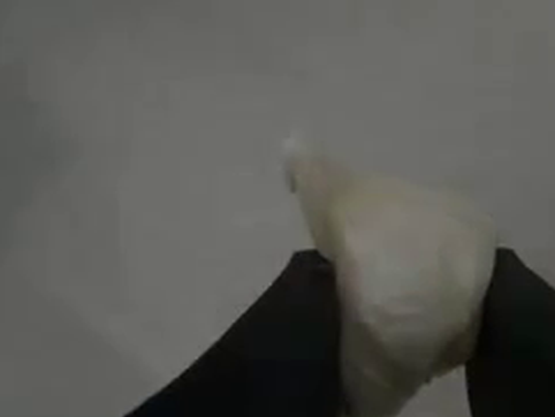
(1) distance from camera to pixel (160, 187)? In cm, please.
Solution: The depth is 23.0 cm.
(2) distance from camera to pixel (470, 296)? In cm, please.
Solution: Roughly 9.1 cm.
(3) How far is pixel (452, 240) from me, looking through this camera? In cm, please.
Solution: 10.0 cm from the camera.
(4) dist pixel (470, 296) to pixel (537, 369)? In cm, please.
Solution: About 2.0 cm, straight-line.
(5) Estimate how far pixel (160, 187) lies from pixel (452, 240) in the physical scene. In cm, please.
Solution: The distance is about 14.2 cm.
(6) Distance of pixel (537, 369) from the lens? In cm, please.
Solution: Pixel (537, 369) sits about 7.3 cm away.
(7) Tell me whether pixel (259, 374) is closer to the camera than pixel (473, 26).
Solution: Yes
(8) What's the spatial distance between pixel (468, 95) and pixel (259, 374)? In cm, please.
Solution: ~15.1 cm
